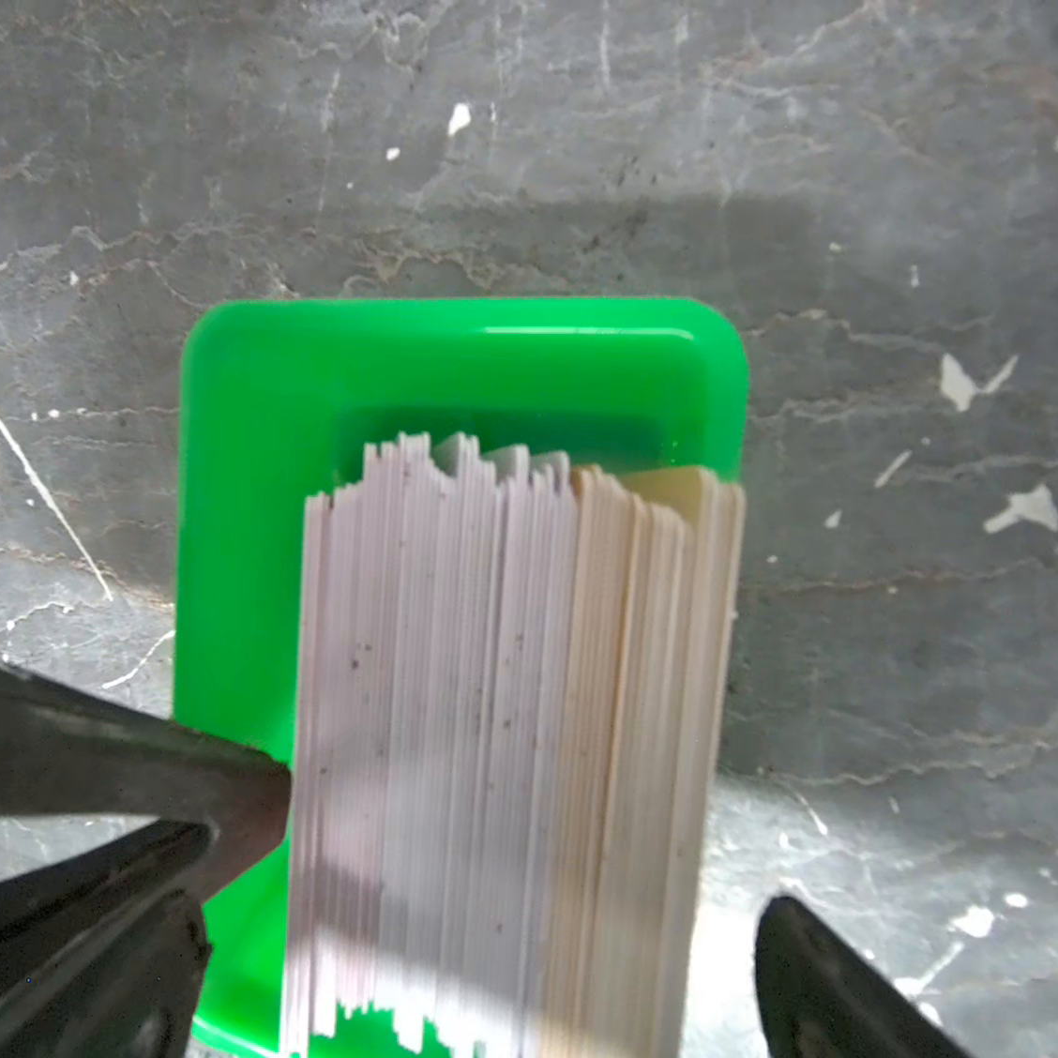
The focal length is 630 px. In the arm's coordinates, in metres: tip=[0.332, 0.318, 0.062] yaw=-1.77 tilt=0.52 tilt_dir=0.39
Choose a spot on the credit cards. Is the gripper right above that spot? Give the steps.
Credit cards: at (498, 761)
Where the gripper would land: (475, 925)
Gap right in the picture ≈ 0.004 m
Gap up in the picture ≈ 0.024 m
Picture right, in the arm's axes = (cos(yaw), sin(yaw)) = (cos(-1.77), sin(-1.77)) = (-0.198, -0.980)
Picture up, in the arm's axes = (-sin(yaw), cos(yaw)) = (0.980, -0.198)
Move = gap right × picture right + gap up × picture up = 0.004 × (-0.198, -0.980) + 0.024 × (0.980, -0.198) = (0.023, -0.009) m
New position = tip + move = (0.332, 0.318) + (0.023, -0.009) = (0.355, 0.309) m
Distance to move = √(0.023² + (-0.009)²) = 0.025 m
Lined up (within 0.02 m)? 0.025 ≥ 0.02, so no
